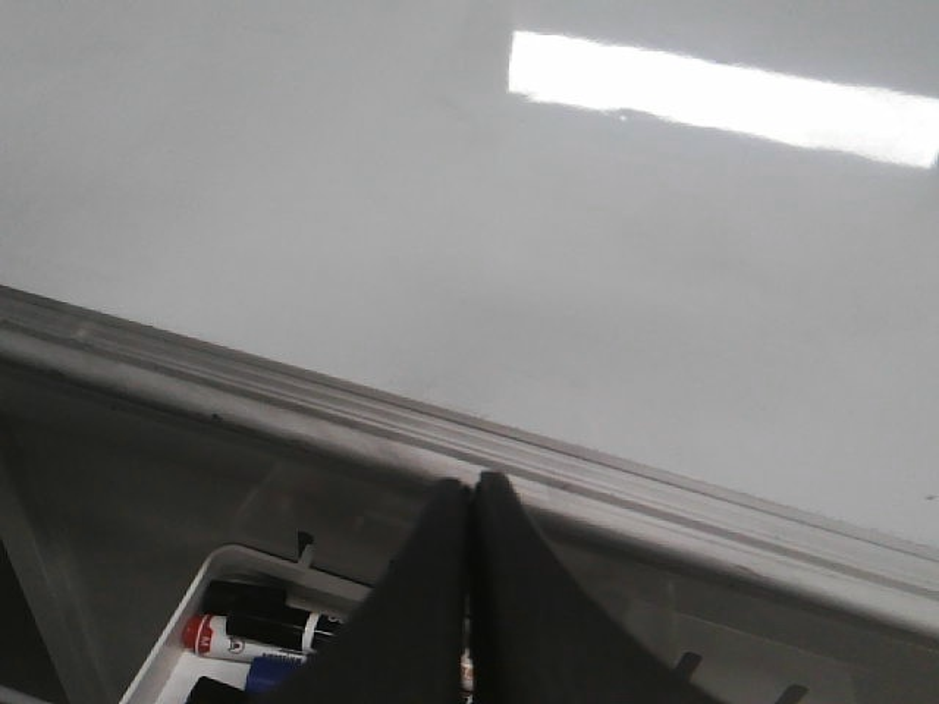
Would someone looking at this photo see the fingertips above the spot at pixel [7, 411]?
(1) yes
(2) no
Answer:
2
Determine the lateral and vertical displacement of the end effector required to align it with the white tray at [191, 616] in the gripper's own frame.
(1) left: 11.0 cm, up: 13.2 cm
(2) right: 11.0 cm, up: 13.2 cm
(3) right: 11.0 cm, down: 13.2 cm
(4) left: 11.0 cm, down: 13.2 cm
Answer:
4
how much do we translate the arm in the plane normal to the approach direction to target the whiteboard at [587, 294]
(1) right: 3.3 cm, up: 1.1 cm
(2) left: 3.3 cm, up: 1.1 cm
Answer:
1
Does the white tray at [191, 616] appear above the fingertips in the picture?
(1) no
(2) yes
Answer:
1
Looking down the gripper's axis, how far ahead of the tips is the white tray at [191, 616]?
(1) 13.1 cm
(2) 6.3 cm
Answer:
1
